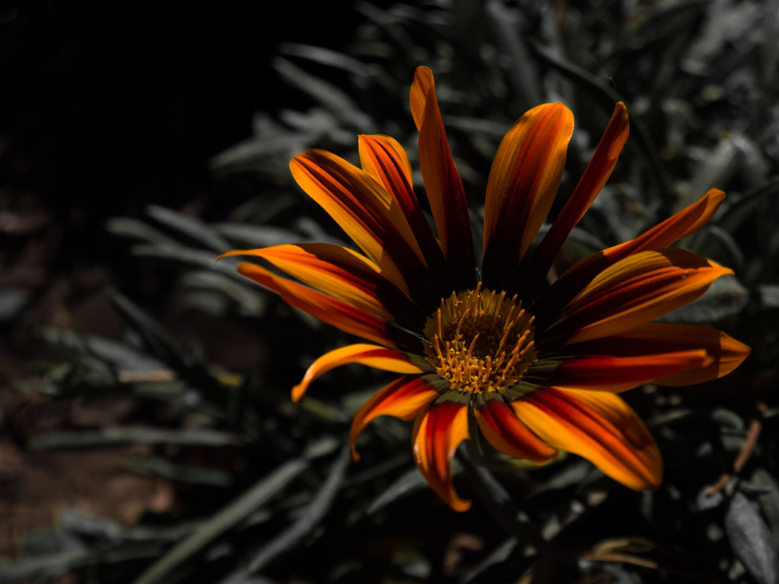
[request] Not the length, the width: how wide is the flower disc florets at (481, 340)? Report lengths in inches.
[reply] 0.6in
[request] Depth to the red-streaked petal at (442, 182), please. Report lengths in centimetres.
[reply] 10.6cm
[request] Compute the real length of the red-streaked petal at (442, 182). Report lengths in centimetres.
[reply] 3.1cm
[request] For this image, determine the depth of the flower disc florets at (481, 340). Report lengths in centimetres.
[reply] 11.6cm
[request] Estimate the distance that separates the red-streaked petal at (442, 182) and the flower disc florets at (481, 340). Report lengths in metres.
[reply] 0.025m
